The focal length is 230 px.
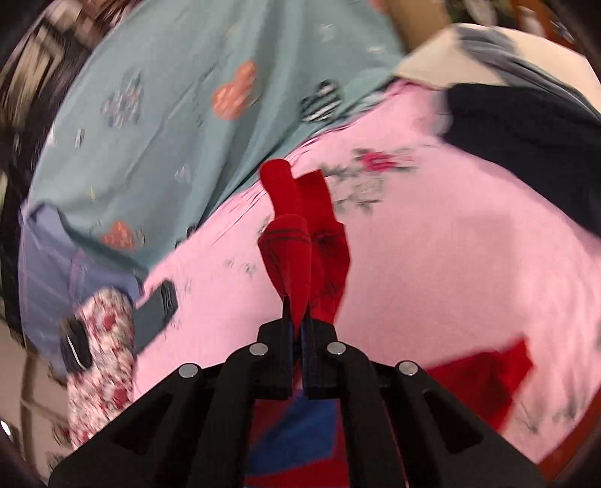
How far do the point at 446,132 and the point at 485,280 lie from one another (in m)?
0.330

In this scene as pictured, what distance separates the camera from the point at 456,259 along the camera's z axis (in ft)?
0.818

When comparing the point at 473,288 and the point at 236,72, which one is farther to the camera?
the point at 236,72

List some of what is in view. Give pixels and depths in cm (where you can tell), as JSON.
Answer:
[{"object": "red leg cloth", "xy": [301, 240]}, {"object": "teal patterned cover", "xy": [180, 113], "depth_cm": 47.4}, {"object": "floral pillow", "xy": [101, 357]}]

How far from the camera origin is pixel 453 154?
1.137ft

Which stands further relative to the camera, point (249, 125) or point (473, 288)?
point (249, 125)

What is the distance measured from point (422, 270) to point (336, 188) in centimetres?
24.5

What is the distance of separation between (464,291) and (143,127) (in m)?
0.757

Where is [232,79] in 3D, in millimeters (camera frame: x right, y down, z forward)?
(-160, -407, 444)

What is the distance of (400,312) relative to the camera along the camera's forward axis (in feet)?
0.836

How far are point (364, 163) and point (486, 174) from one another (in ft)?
0.823

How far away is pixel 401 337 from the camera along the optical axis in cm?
23.7

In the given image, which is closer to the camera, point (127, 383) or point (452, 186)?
point (452, 186)

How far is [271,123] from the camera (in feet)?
1.822

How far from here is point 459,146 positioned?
336mm

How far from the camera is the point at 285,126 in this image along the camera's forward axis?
0.578 m

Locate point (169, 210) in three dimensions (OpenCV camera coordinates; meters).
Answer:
(-0.400, -0.108, 0.638)

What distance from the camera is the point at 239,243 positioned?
0.531 meters
